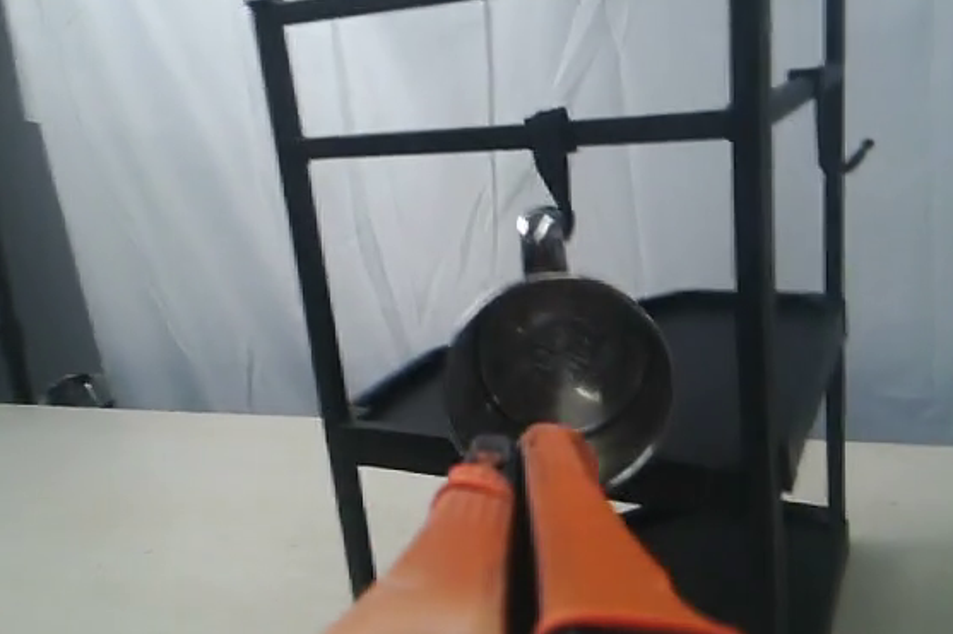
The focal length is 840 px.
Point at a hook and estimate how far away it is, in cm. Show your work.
Pixel: (548, 154)
Edges: (544, 112), (572, 225)
Apparent size = √((572 - 544)² + (225 - 112)²) = 116 px
Real size ≈ 4.5 cm
Distance from the camera = focal length · real size / apparent size = 840 · 4.5 / 116 = 32.6 cm
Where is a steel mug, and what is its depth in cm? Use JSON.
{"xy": [563, 366], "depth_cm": 33.2}
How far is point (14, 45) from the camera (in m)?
1.002
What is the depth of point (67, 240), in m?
1.073
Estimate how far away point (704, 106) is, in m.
0.733
